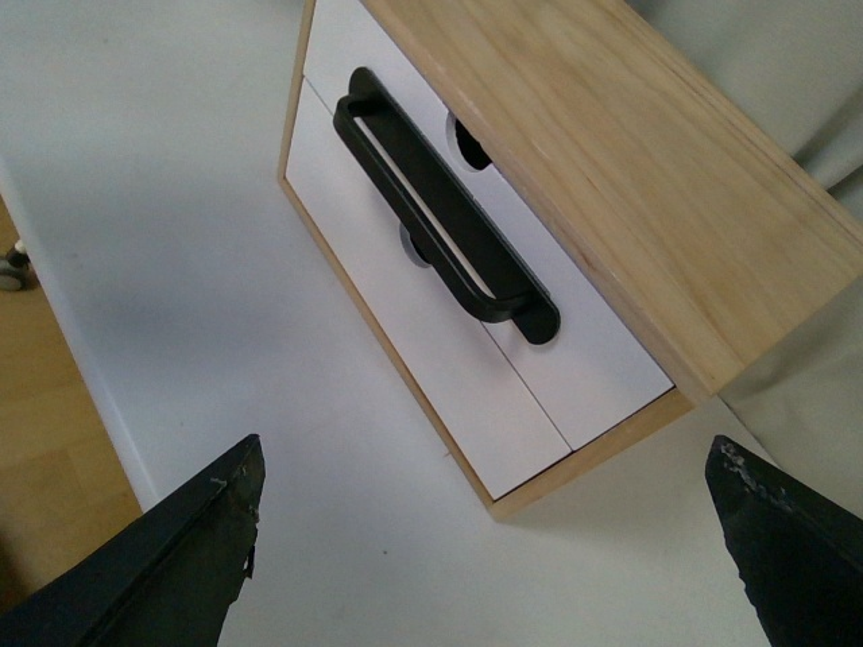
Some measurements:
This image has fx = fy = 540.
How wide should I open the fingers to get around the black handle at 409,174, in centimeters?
About 4.0 cm
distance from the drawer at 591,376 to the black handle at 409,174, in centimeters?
About 14.9 cm
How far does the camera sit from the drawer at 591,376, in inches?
About 10.4 in
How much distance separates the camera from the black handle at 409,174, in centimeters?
About 30.4 cm
